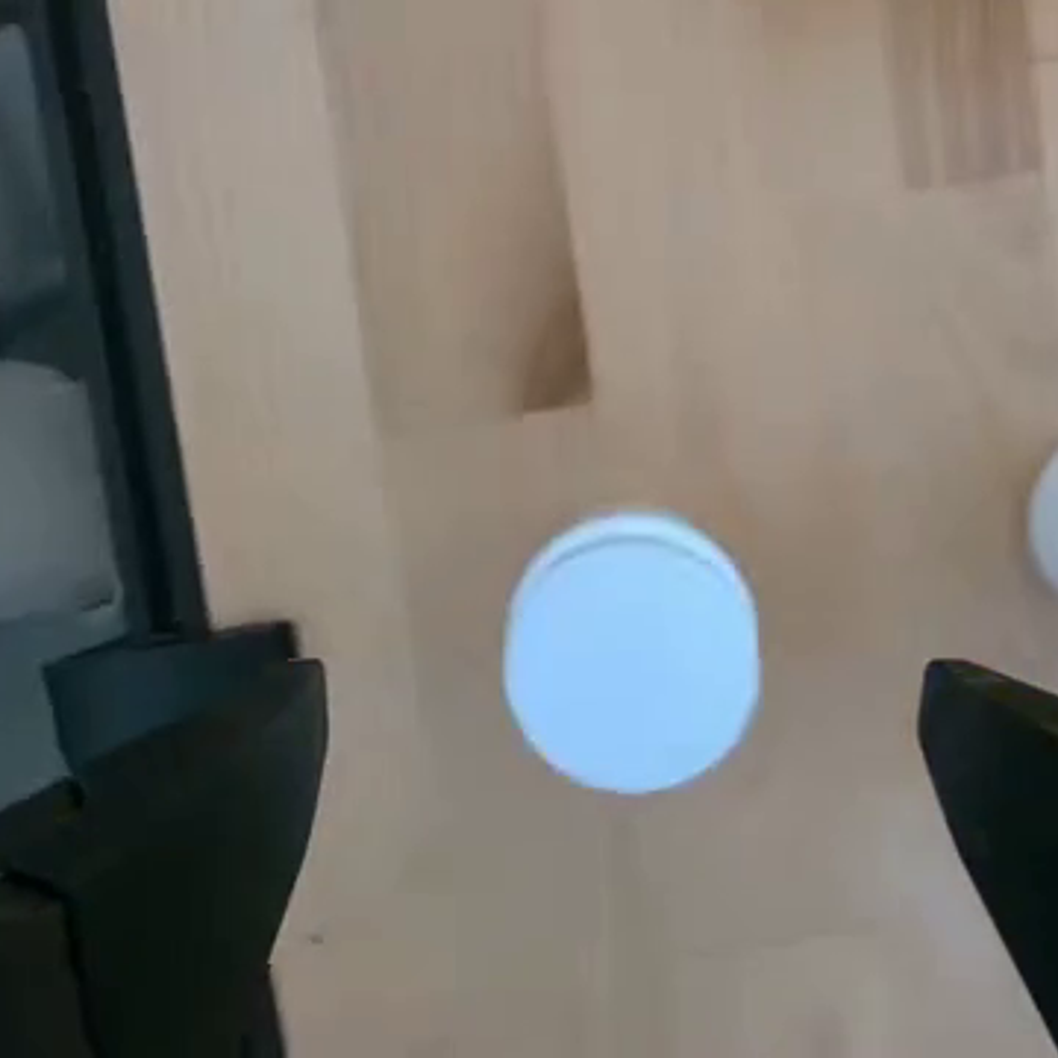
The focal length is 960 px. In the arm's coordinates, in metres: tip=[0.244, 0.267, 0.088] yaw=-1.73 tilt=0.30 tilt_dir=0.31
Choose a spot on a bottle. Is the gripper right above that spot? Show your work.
Bottle: at (633, 653)
Going straight down, the gripper lands at: (627, 657)
Offset right in the picture ≈ 0.001 m
Offset up in the picture ≈ 0.000 m
Picture right, in the arm's axes = (cos(yaw), sin(yaw)) = (cos(-1.73), sin(-1.73)) = (-0.159, -0.987)
Picture up, in the arm's axes = (-sin(yaw), cos(yaw)) = (0.987, -0.159)
Move = offset right * picture right + offset up * picture up = 0.001 * (-0.159, -0.987) + 0.000 * (0.987, -0.159) = (0.000, -0.001) m
Goal = tip + move = (0.244, 0.267) + (0.000, -0.001) = (0.244, 0.266) m
Length of the move = sqrt(0.000^2 + (-0.001)^2) = 0.001 m
Lined up (within 0.02 m)? 0.001 < 0.02, so yes
